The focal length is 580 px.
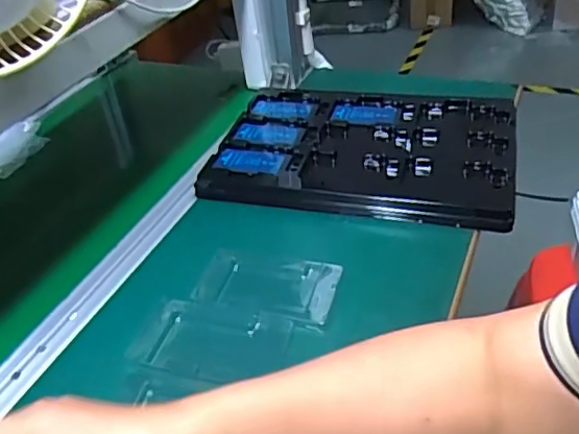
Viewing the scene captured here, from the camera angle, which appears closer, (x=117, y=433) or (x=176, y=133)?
(x=117, y=433)

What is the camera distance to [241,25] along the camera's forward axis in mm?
812

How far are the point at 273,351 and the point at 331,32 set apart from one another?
2361mm

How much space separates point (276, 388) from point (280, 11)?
58.9cm

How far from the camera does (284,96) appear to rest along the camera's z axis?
781 mm

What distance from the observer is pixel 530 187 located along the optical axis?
1.903 metres

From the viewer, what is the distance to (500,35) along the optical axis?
97.53 inches

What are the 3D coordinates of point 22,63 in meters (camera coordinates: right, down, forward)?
(-0.189, -0.109, 0.406)

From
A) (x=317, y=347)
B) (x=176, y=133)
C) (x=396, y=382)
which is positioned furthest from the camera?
(x=176, y=133)

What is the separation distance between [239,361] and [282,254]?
4.96 inches

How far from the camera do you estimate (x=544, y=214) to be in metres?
0.936

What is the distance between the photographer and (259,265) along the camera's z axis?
556 millimetres

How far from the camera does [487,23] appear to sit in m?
2.436

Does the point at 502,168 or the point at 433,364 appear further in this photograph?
the point at 502,168

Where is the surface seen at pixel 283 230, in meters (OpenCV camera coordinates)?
(-0.007, 0.014, 0.602)

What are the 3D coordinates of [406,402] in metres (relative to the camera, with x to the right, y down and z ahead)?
(0.070, 0.111, 0.351)

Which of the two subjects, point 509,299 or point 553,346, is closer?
point 553,346

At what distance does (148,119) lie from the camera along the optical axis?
3.458ft

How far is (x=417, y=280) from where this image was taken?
0.538 metres

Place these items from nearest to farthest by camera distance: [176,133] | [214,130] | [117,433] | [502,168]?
[117,433]
[502,168]
[214,130]
[176,133]

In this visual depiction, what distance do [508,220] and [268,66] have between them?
1.395 ft

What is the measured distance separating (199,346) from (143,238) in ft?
0.562

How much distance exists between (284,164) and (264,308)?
8.58 inches
